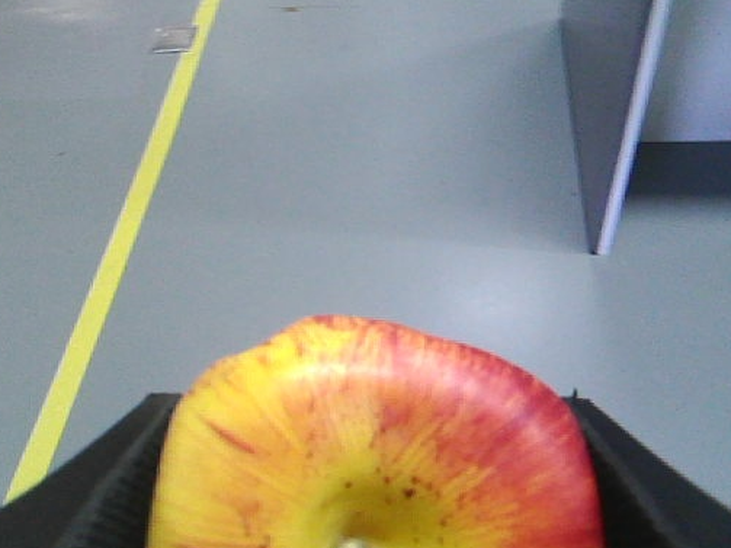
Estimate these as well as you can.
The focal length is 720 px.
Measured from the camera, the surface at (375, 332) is 0.11 metres away.
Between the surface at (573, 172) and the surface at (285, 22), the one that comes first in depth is the surface at (573, 172).
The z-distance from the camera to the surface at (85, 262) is 1.54 metres.
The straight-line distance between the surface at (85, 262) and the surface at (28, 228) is 0.19 metres.
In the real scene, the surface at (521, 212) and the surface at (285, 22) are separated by 0.94 metres, point to point.
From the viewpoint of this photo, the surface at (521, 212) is 1.48 metres away.
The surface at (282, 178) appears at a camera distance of 1.62 metres.
